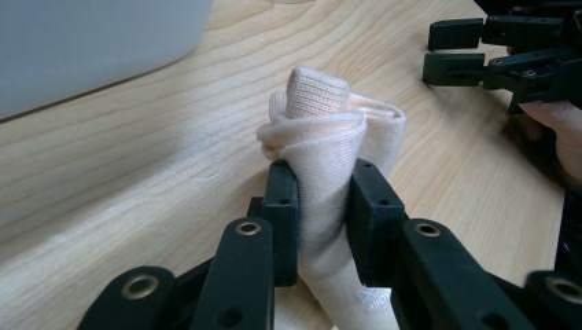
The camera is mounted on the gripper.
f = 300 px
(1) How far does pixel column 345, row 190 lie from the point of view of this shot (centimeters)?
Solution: 9.2cm
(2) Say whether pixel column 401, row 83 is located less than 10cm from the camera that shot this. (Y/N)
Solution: N
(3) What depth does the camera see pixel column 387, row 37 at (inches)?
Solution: 9.6in
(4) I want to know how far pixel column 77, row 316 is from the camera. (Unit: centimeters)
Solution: 8.7cm
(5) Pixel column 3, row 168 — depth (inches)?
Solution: 3.8in
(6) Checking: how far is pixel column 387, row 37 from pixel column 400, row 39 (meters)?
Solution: 0.016m
